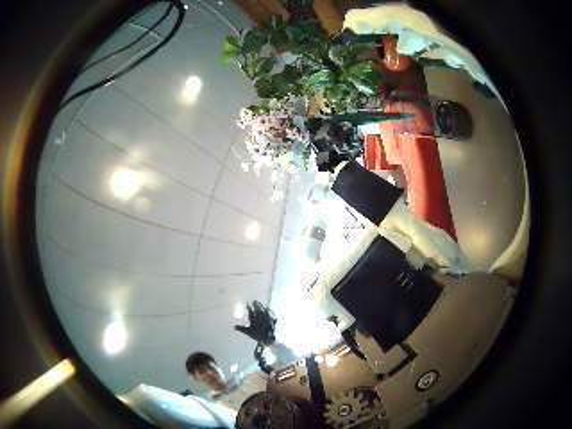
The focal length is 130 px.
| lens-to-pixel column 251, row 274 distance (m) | 2.3 |
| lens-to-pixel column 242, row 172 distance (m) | 2.1 |
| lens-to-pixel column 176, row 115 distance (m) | 1.1 |
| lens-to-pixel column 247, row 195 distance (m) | 2.2 |
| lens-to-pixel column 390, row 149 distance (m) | 1.6 |
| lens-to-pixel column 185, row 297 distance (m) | 1.2 |
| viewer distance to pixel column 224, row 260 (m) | 1.8 |
